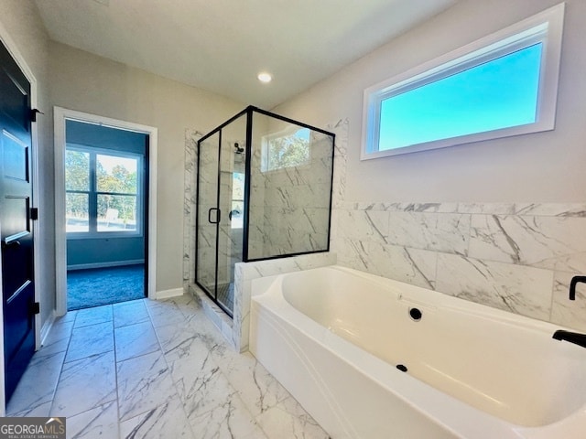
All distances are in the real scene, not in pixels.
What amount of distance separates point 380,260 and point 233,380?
147 cm

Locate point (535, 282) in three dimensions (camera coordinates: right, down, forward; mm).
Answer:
(1406, 364, 1393)

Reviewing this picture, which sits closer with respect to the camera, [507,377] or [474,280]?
[507,377]

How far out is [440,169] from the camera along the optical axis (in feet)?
5.81

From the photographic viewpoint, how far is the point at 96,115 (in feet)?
7.89

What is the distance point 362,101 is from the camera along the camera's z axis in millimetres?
2303

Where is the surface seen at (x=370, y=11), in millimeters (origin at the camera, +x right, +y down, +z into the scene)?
(561, -1511, 1740)

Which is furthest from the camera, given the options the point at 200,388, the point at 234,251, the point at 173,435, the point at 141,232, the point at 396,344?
the point at 141,232

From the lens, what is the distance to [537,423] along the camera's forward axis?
3.76 feet

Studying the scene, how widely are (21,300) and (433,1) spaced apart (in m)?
3.39

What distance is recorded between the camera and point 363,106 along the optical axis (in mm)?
2281

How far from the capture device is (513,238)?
4.78 feet

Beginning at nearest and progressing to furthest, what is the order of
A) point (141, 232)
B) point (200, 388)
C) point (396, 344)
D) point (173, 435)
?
point (173, 435), point (200, 388), point (396, 344), point (141, 232)

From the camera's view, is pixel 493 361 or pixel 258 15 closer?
pixel 493 361

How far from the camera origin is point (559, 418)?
1091 mm

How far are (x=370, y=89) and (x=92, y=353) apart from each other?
3.17m

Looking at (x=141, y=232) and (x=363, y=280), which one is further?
(x=141, y=232)

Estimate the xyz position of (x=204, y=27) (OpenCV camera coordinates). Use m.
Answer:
(-0.72, -1.56, 1.95)

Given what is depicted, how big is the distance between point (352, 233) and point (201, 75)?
94.0 inches

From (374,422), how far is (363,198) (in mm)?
1687

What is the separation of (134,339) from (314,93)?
306 cm

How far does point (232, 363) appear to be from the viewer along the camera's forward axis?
1.75 meters

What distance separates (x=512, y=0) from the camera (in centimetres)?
145
